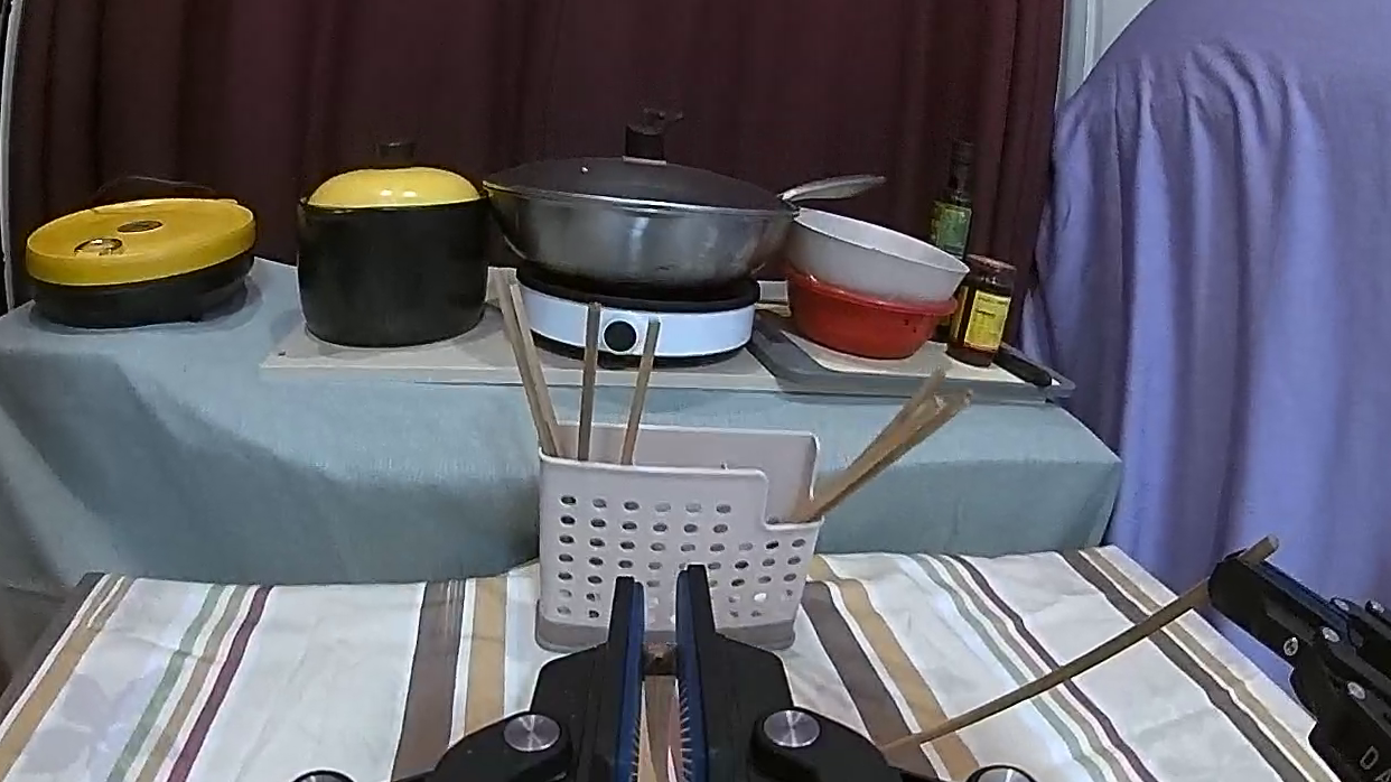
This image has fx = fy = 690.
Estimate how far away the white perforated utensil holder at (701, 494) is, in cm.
44.9
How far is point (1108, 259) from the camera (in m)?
0.815
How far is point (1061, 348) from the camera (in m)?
0.922
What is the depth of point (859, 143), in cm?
104.0
